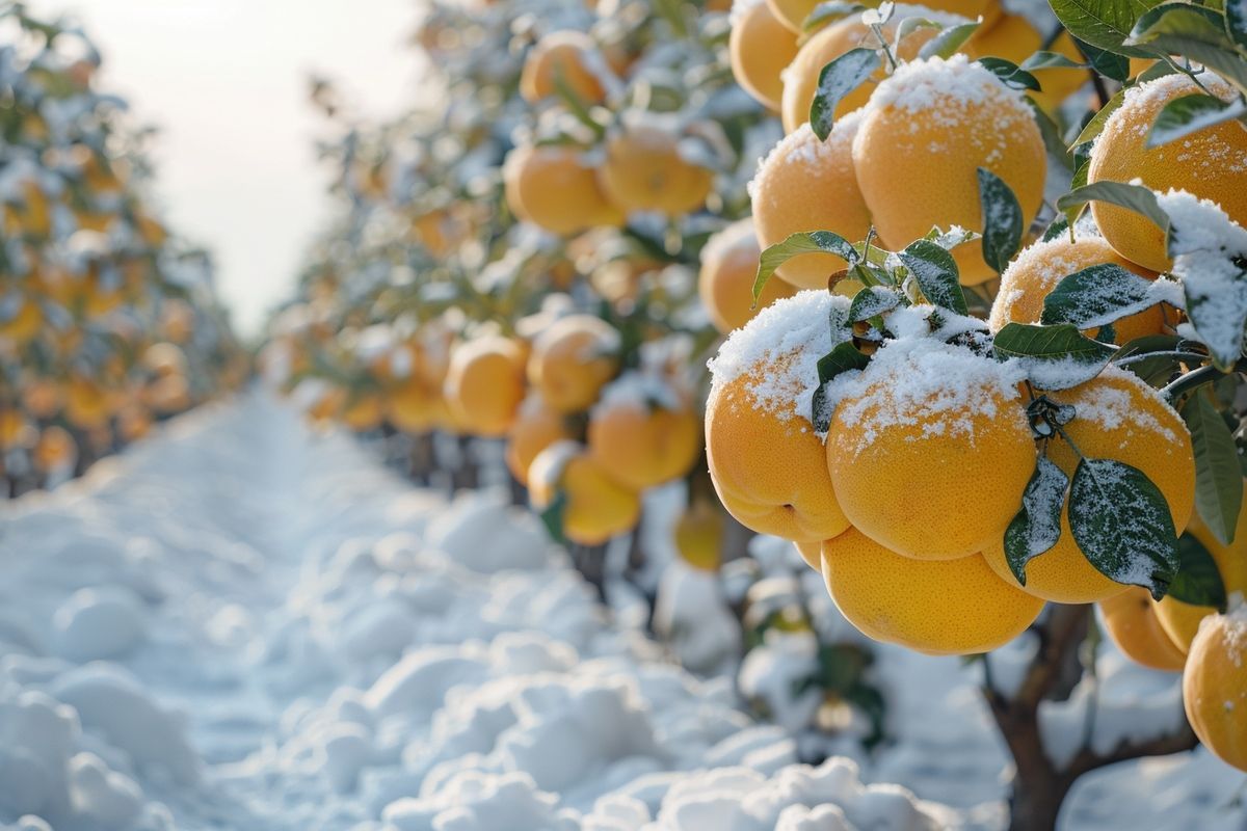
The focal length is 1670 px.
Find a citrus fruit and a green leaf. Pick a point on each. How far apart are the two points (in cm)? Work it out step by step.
Citrus fruit: at (946, 152), depth ≈ 86.0 cm
Green leaf: at (1123, 525), depth ≈ 73.9 cm
Offset in the image plane ≈ 19.3 cm
Depth offset = 86.0 − 73.9 = 12.1 cm
Straight-line distance = √(offset in the image plane² + depth offset²) = √(19.3² + 12.1²) = 22.8 cm
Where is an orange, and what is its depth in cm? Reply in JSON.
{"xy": [773, 421], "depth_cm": 79.4}
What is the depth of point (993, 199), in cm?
85.6
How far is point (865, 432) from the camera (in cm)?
76.1
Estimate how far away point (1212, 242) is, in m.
0.722
